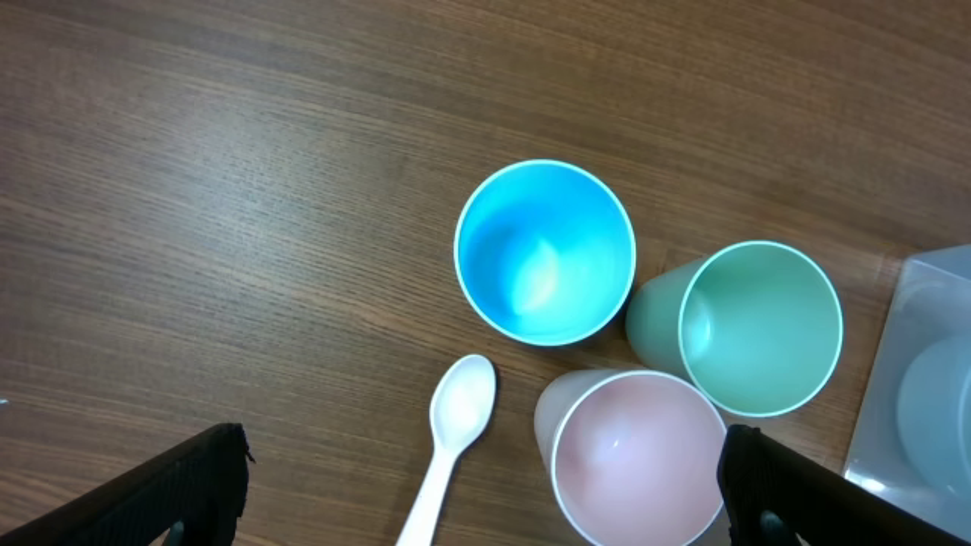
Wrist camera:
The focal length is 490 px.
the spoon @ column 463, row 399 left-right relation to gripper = left
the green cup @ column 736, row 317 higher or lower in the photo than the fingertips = higher
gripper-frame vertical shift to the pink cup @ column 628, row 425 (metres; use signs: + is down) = 0.110
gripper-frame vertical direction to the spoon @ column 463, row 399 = down
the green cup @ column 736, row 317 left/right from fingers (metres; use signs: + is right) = 0.141
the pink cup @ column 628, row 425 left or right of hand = right
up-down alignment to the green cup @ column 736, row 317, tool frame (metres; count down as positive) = 0.071
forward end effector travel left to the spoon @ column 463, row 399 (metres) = 0.140
